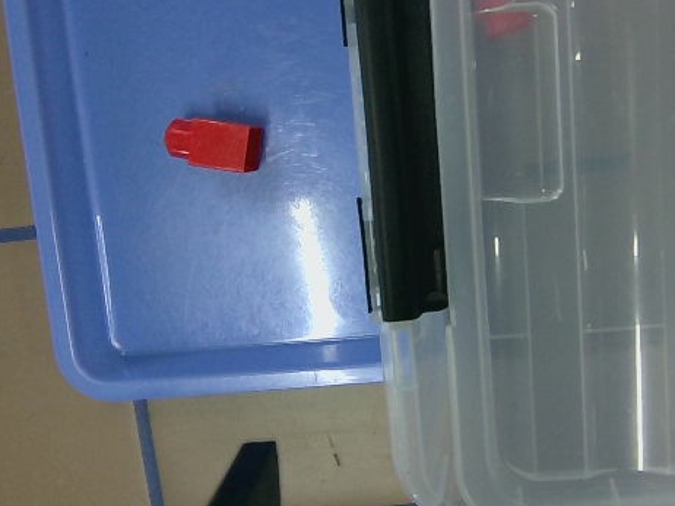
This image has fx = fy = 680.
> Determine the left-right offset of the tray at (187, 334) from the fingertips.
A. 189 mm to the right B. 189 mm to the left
B. 189 mm to the left
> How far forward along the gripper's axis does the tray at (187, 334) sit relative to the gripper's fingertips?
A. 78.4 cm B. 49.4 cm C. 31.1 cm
C. 31.1 cm
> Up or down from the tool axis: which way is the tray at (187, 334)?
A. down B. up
A. down
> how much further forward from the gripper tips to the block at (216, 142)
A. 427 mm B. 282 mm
B. 282 mm
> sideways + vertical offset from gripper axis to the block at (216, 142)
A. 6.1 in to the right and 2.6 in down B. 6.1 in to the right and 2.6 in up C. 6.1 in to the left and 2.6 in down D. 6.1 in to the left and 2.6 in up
D. 6.1 in to the left and 2.6 in up
